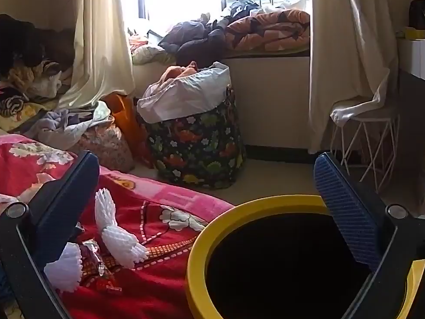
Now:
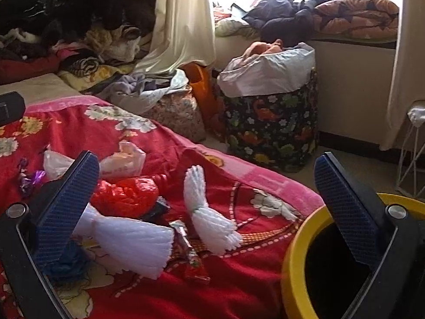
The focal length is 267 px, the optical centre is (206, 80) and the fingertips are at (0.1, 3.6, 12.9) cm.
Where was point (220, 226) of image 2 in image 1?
[123, 240]
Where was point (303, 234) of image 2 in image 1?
[200, 243]
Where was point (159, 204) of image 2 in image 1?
[75, 228]
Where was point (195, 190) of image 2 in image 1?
[102, 211]
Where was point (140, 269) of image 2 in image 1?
[57, 284]
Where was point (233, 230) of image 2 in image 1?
[137, 243]
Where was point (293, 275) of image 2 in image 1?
[191, 281]
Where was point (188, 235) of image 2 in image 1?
[100, 252]
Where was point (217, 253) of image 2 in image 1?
[128, 266]
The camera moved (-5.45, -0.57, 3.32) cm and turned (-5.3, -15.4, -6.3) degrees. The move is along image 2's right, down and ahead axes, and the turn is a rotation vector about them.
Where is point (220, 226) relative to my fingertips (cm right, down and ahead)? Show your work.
Match in image 1: (123, 240)
Lens distortion: too large to triangulate
Depth ≈ 25.1 cm
Right of the camera ≈ 1.5 cm
Down from the camera ≈ 15.4 cm
From the fingertips = (right, down, depth) - fingertips = (1.5, 15.4, 25.1) - (0.1, 3.6, 12.9) = (1.4, 11.8, 12.2) cm
Is that point where the fingertips would close? no
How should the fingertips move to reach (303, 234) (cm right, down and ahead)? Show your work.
Match in image 1: (200, 243)
Lens distortion: too large to triangulate
Depth ≈ 23.2 cm
Right of the camera ≈ 10.1 cm
Down from the camera ≈ 16.1 cm
From the fingertips = (right, down, depth) - fingertips = (10.1, 16.1, 23.2) - (0.1, 3.6, 12.9) = (10.0, 12.5, 10.3) cm
Is that point where the fingertips would close? no
